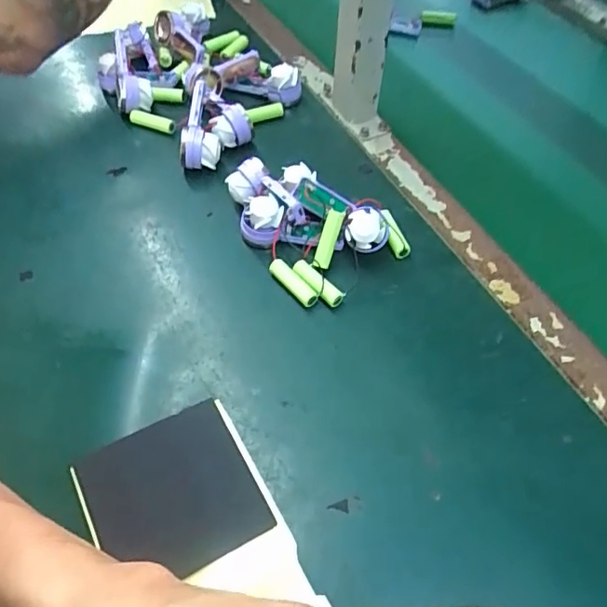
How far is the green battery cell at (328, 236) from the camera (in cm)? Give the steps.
Endpoints: (337, 211), (318, 268)
Physical size ≈ 5.2 cm
Size in the image = √((337 - 318)² + (268 - 211)²) = 60 px
Focal length ≈ 530 px
Depth = focal length · physical size / size in the image = 530 · 5.2 / 60 = 45.9 cm
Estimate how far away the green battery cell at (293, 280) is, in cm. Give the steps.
Endpoints: (271, 261), (314, 304)
Physical size ≈ 5.0 cm
Size in the image = √((314 - 271)² + (304 - 261)²) = 61 px
Depth = focal length · physical size / size in the image = 530 · 5.0 / 61 = 43.4 cm
